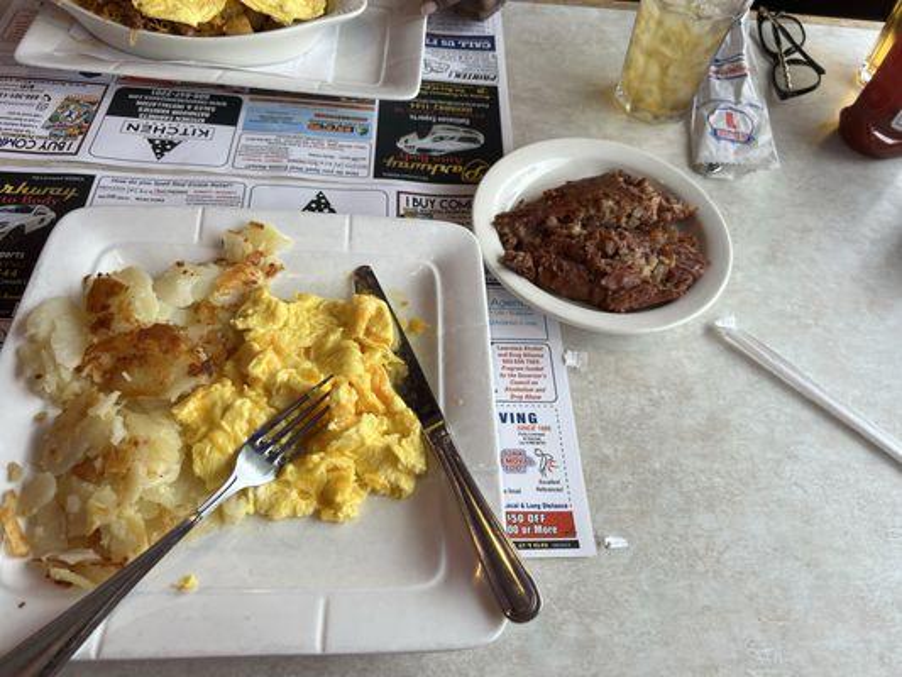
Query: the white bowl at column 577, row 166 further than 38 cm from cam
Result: Yep
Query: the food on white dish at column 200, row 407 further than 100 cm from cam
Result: Nope
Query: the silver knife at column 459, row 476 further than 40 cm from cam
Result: Yep
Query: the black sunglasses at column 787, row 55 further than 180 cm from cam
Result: Nope
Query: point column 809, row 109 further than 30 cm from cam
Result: Yep
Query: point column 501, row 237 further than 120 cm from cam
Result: Nope
